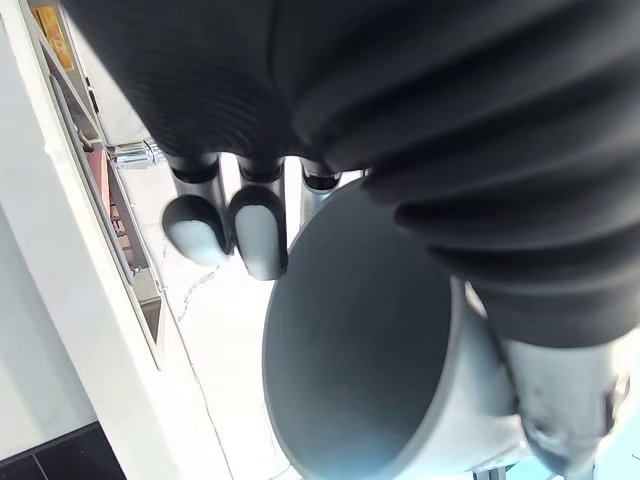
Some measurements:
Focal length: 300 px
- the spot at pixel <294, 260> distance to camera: 0.150 metres
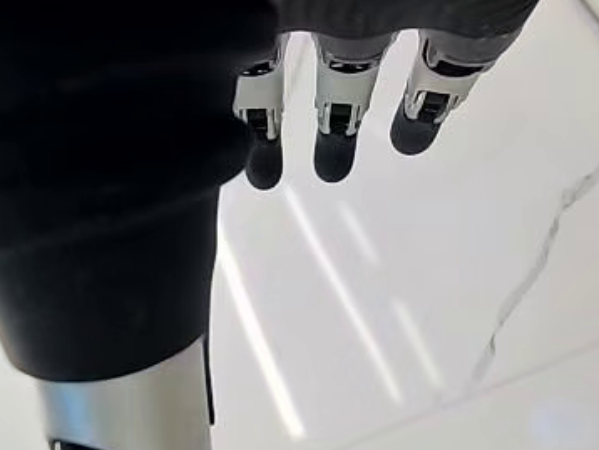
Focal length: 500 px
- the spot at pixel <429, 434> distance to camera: 0.542 metres
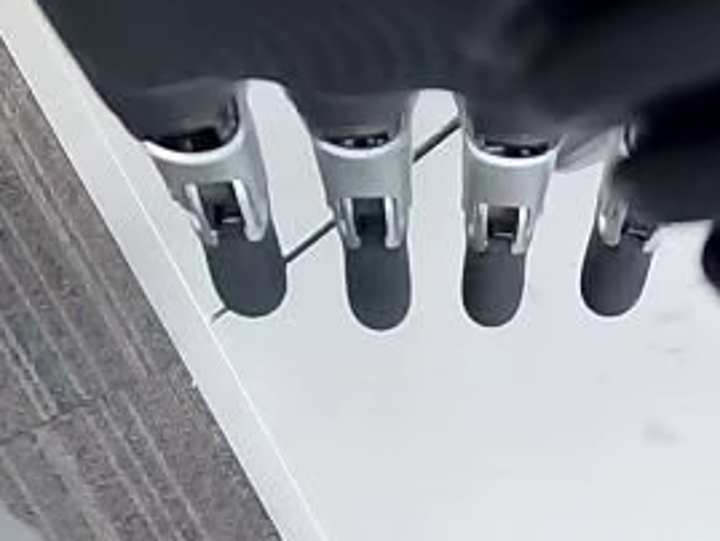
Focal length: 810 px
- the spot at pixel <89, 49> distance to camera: 0.091 metres
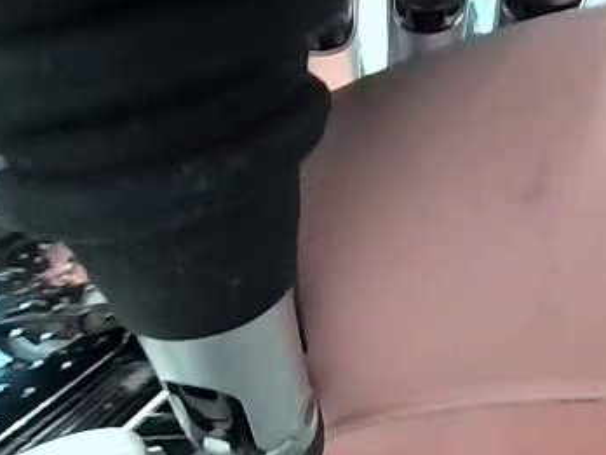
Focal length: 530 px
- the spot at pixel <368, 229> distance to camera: 0.073 metres
